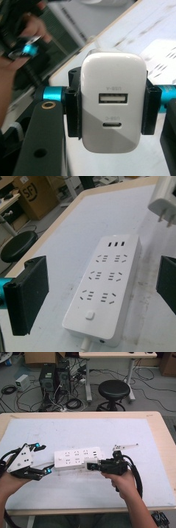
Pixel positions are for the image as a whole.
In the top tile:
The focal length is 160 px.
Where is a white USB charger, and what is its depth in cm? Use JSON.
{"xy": [112, 102], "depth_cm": 8.9}
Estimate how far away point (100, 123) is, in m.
0.09
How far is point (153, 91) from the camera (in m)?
0.08
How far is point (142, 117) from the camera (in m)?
0.09
